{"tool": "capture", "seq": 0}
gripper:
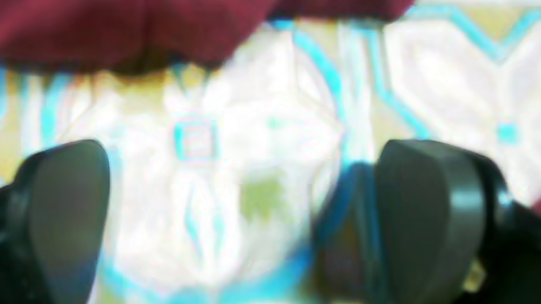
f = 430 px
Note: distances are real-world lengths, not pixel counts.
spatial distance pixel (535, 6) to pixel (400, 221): 9 cm
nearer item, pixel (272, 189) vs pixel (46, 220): pixel (46, 220)
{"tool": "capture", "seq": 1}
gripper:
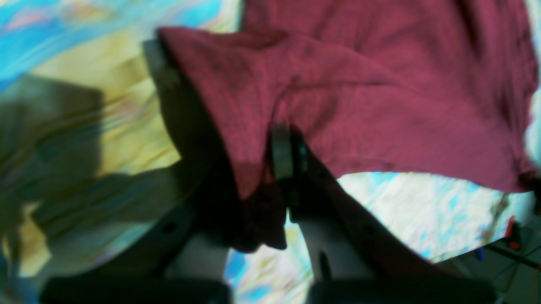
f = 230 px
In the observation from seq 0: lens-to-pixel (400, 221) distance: 9 cm
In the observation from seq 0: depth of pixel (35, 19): 11 cm
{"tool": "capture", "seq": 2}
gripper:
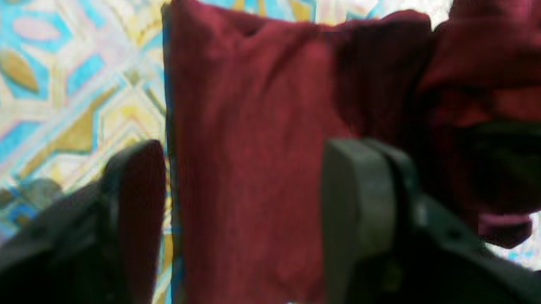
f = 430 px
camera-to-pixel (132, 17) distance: 20 cm
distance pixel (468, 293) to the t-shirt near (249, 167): 16 cm
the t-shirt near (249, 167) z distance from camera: 23 cm
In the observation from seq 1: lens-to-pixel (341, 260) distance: 7 cm
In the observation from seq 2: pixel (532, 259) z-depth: 51 cm
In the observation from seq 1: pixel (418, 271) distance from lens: 5 cm
